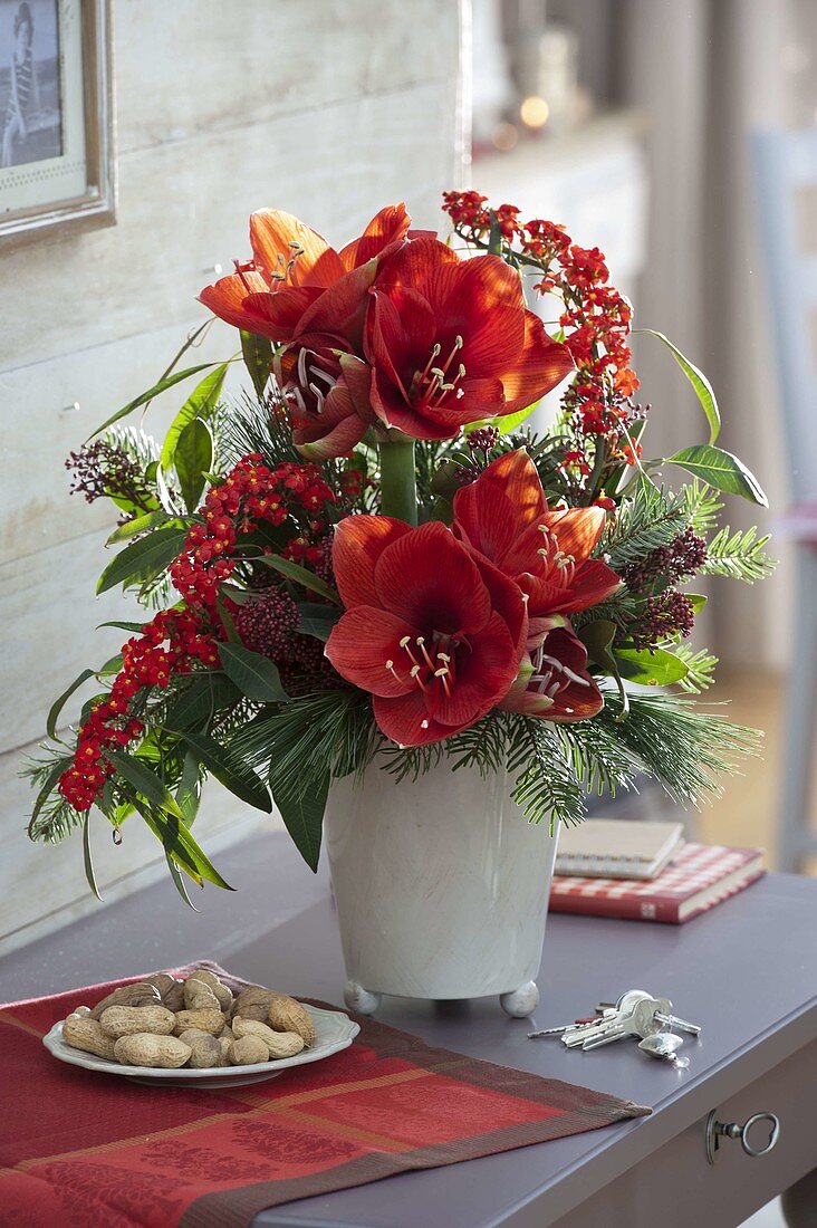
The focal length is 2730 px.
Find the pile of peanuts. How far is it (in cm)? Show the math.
Location: (191, 1024)
Opposite edges: (63, 1024), (314, 1024)
Apparent span = 314 − 63 = 251 px
True span ≈ 14.5 cm
Depth = focal length × true span / apparent span = 2730 × 14.5 / 251 = 157.7 cm
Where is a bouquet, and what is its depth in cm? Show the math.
Location: (402, 541)
Opposite edges: (27, 769), (697, 370)
Apparent span = √((697 − 27)² + (769 − 370)²) = 780 px
True span ≈ 45.3 cm
Depth = focal length × true span / apparent span = 2730 × 45.3 / 780 = 158.5 cm
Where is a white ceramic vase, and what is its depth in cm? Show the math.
Location: (438, 888)
Opposite edges: (374, 768), (516, 1016)
Apparent span = √((516 − 374)² + (1016 − 768)²) = 286 px
True span ≈ 17.2 cm
Depth = focal length × true span / apparent span = 2730 × 17.2 / 286 = 164.2 cm
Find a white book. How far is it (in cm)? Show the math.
Location: (617, 848)
Opposite edges: (557, 854), (682, 843)
Apparent span = √((682 − 557)² + (854 − 843)²) = 125 px
True span ≈ 9.0 cm
Depth = focal length × true span / apparent span = 2730 × 9.0 / 125 = 196.6 cm
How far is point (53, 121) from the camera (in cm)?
182.9
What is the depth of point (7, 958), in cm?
188.4
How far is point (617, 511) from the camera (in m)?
1.65
